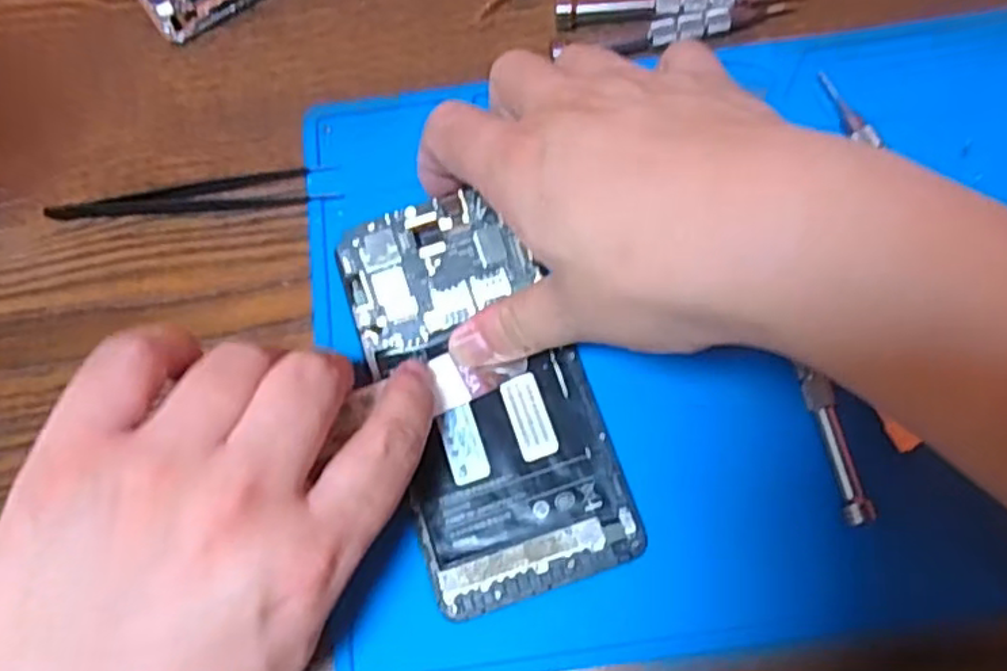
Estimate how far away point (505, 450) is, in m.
0.272
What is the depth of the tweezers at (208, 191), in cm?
30.8
